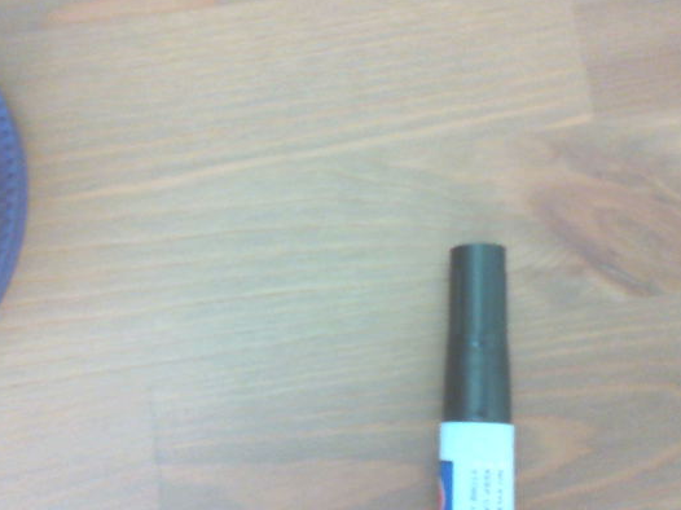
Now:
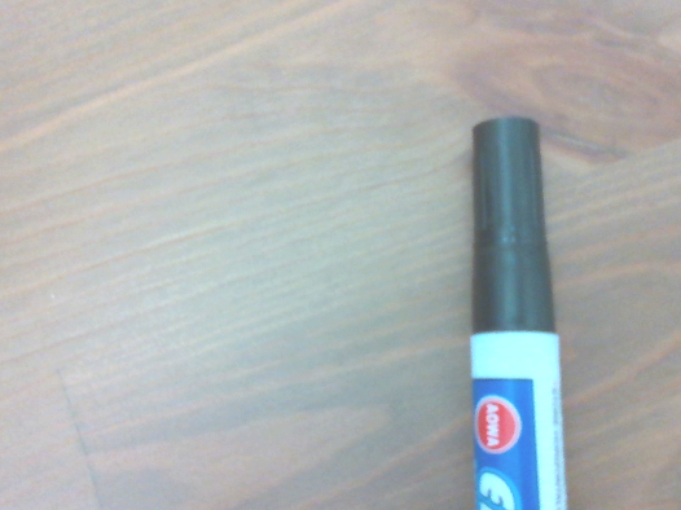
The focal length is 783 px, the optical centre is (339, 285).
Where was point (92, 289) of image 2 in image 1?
[193, 321]
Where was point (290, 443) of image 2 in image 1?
[337, 485]
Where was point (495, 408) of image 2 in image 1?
moved
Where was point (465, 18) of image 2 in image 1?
[544, 155]
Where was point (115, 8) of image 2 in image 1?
[256, 90]
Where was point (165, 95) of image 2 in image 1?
[284, 170]
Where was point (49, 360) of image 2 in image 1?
[146, 374]
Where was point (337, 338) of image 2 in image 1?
[392, 402]
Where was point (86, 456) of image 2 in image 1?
[162, 462]
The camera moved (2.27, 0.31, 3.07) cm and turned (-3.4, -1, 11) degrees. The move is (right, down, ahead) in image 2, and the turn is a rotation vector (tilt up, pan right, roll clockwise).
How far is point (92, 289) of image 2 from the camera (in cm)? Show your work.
Match in image 1: (193, 321)
Lens distortion: small
Corrected for the turn = (193, 321) rotated by (3.4, 1, -11) degrees = (212, 301)
Shift in x = 212 - 92 = 120 px
Pixels from centre = 212 - 339 = -127 px
Depth = (focal length · move right - pixels from centre · move ahead) / shift = (783 · 2.27 - (-127) · 3.07) / 120 = (1777.41 - (-389.89)) / 120 = 2167.3 / 120 = 18.1 cm
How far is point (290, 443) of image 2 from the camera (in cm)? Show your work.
Match in image 1: (337, 485)
Lens distortion: small
Corrected for the turn = (337, 485) rotated by (3.4, 1, -11) degrees = (384, 432)
Shift in x = 384 - 290 = 94 px
Pixels from centre = 384 - 339 = 45 px
Depth = (focal length · move right - pixels from centre · move ahead) / shift = (783 · 2.27 - 45 · 3.07) / 94 = (1777.41 - 138.15) / 94 = 1639.26 / 94 = 17.4 cm
